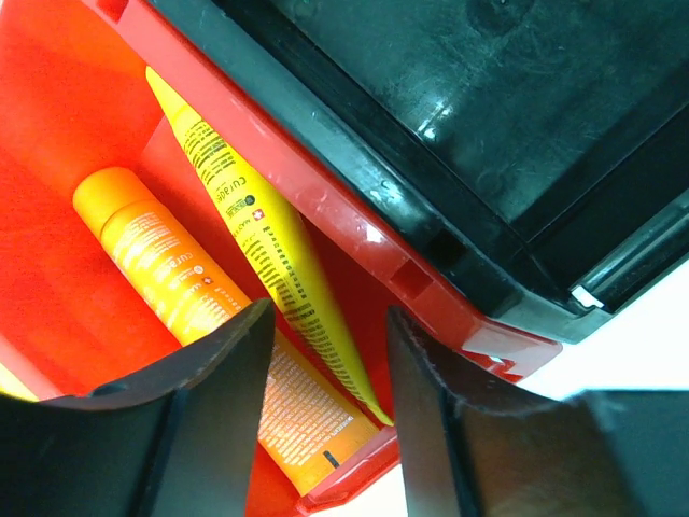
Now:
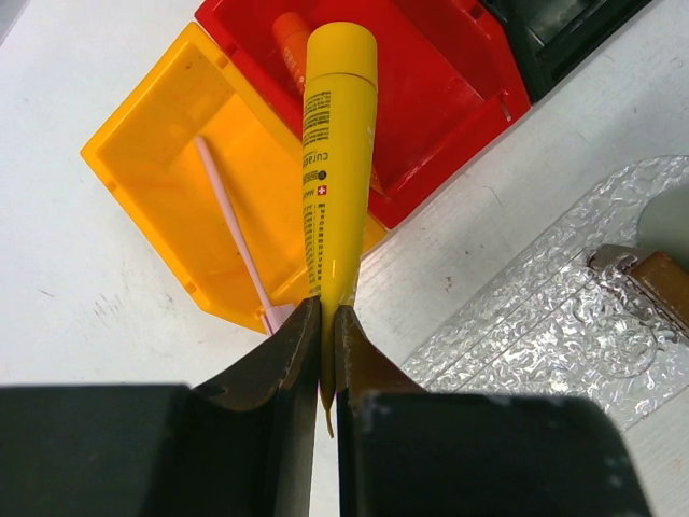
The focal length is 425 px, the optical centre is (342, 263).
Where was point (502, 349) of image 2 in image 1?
out of view
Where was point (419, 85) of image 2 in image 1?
hidden
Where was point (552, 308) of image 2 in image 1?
out of view
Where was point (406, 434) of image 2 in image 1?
on the gripper
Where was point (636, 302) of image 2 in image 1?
out of view
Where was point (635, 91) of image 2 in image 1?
out of view
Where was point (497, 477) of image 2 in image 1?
on the gripper
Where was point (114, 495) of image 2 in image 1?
on the gripper
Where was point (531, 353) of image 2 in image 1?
out of view
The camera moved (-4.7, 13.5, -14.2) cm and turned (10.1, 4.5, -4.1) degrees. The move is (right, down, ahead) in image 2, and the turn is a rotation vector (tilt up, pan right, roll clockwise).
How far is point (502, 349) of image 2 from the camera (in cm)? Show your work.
Match in image 1: out of view, so can't triangulate
Depth ≈ 30.9 cm
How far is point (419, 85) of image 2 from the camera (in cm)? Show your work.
Match in image 1: hidden, so can't triangulate
Depth ≈ 30.6 cm
